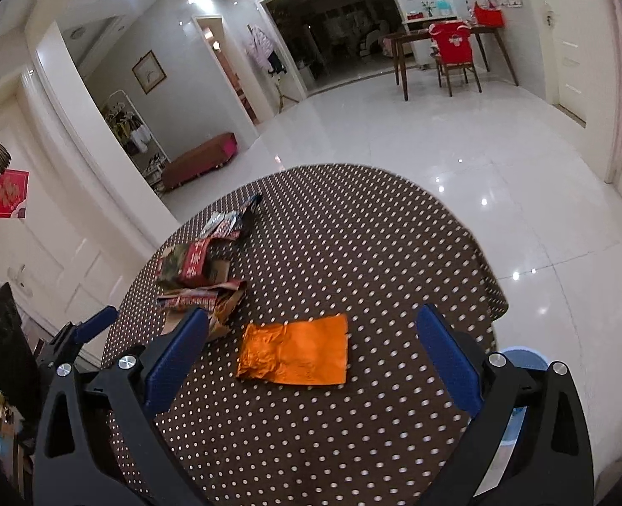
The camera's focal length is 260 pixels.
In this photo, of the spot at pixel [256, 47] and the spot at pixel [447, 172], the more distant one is the spot at pixel [256, 47].
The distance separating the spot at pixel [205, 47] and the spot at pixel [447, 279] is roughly 3.70 metres.
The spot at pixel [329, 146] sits 2.20 metres from the camera.
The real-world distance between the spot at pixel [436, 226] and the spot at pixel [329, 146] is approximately 2.17 metres.
